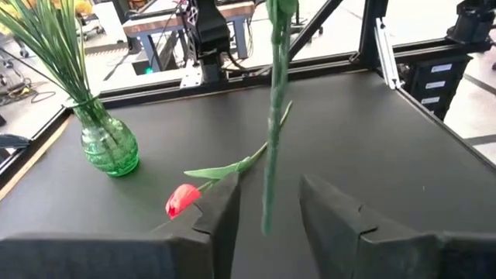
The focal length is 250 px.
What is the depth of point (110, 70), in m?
3.223
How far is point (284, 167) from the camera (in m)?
0.368
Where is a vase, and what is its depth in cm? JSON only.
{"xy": [109, 143], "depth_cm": 37.2}
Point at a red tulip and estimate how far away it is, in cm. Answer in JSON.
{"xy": [187, 193], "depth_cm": 31.6}
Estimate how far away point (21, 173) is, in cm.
44.4
